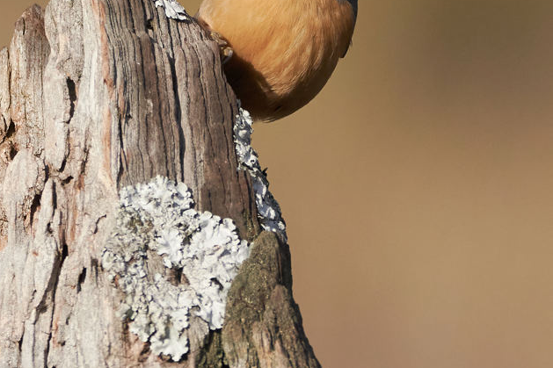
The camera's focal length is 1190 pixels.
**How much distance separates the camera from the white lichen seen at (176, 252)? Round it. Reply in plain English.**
Close to 36 centimetres.

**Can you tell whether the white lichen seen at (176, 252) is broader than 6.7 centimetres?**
no

